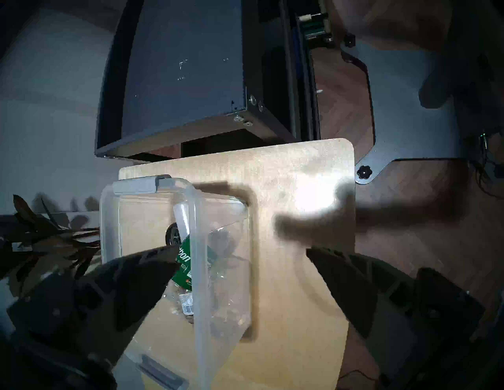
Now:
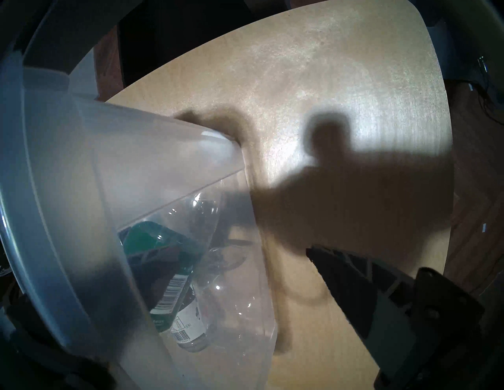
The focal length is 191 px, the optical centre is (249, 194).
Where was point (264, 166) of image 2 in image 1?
[258, 219]
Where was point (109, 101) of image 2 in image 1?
[177, 159]
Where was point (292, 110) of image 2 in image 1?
[276, 194]
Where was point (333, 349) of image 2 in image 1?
[283, 344]
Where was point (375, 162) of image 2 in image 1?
[311, 227]
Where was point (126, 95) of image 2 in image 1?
[190, 161]
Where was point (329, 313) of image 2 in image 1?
[282, 314]
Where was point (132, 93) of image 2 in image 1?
[193, 161]
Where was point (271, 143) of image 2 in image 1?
[263, 208]
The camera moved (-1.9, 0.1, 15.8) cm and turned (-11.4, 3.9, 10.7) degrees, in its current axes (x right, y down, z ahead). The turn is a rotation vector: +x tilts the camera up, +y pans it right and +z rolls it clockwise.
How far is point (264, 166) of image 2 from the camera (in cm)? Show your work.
Match in image 1: (258, 219)
Lens distortion: small
Corrected for the turn = (258, 219) rotated by (11.4, -3.9, -10.7) degrees = (246, 180)
Parallax in x = 246 - 264 = -18 px
Pixels from centre = 246 - 249 = -3 px
Depth = (focal length * move right - pixels from centre * move ahead) / parallax = (191 * (-1.9) - (-3) * 15.8) / (-18) = (-362.9 - (-47.4)) / (-18) = -315.5 / (-18) = 17.5 cm
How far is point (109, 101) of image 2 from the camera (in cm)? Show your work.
Match in image 1: (177, 159)
Lens distortion: too large to triangulate
Depth ~ 22.4 cm
